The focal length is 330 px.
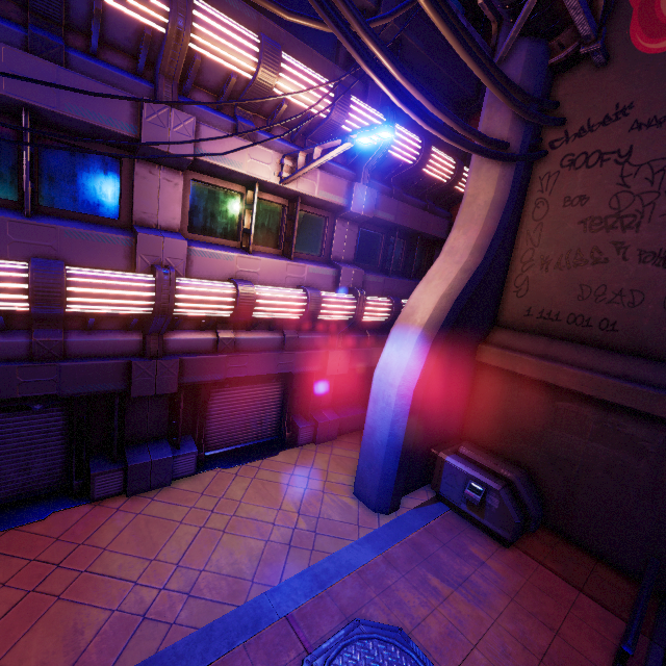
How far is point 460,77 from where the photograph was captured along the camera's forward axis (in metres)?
10.7

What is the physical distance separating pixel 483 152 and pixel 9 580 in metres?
10.9

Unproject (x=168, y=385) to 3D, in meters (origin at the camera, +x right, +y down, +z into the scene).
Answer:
(-3.48, 1.11, 7.03)

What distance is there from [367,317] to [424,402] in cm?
308

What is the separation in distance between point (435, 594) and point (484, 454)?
345cm

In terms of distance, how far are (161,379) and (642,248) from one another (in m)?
10.5

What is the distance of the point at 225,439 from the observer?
902cm

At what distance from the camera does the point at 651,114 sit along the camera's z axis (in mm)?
6984

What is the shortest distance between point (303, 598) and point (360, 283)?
24.3 ft

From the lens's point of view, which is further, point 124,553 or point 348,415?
point 348,415

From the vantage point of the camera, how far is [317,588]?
5645 mm

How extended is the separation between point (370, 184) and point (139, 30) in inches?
241

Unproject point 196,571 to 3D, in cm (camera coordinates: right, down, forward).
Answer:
(-231, 404, 563)

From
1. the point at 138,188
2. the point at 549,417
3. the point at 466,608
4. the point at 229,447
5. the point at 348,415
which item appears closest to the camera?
the point at 466,608

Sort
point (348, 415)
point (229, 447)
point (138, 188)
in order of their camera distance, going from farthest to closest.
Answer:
point (348, 415)
point (229, 447)
point (138, 188)

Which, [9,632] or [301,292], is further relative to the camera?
[301,292]

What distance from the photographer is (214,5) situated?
6.11 metres

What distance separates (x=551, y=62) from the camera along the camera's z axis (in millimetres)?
7660

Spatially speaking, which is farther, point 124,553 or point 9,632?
point 124,553

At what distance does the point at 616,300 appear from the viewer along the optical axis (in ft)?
24.4

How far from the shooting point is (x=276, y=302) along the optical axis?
7719 millimetres

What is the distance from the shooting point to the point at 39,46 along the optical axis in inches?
197

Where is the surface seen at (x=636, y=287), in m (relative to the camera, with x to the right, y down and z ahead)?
(6.54, -0.98, 7.18)
